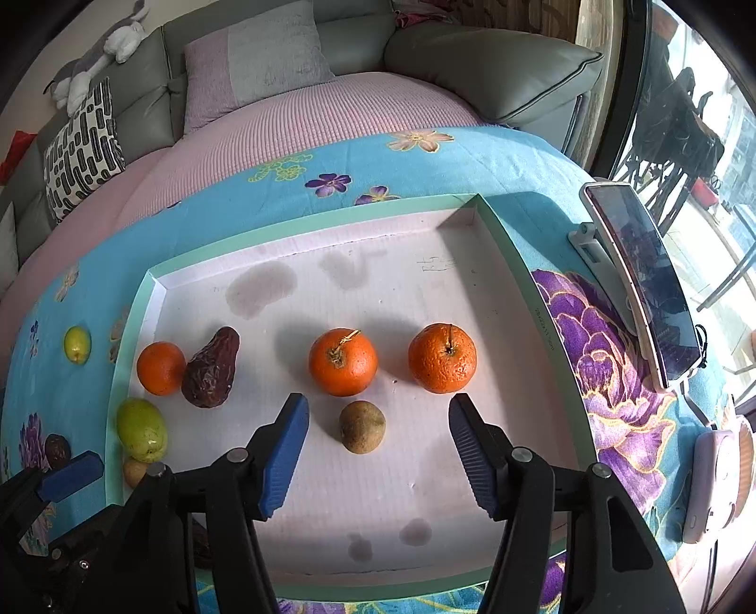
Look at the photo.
<question>After rotating this photo by 180 degrees, is the small brown fruit at (360, 421) to the left or right of the larger green fruit at (142, 433)?</question>
<answer>left</answer>
<question>A person facing toward the camera: which side of the small brown fruit at (360, 421) is the larger green fruit at (142, 433) on for them, left or right?</question>
<answer>right</answer>
